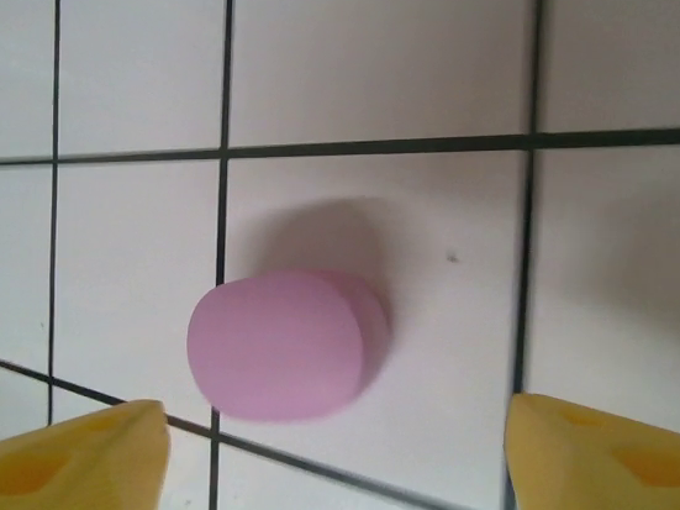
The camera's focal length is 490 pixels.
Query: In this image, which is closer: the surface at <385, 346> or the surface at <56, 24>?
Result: The surface at <385, 346>.
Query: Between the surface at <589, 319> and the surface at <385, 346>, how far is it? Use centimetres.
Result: 5.3 centimetres.
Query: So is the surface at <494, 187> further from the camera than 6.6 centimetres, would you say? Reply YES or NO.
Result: YES.
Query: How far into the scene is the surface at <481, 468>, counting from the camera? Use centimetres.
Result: 13.1 centimetres.
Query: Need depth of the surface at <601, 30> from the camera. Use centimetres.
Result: 11.4 centimetres.
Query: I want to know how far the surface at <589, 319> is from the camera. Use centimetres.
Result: 11.8 centimetres.
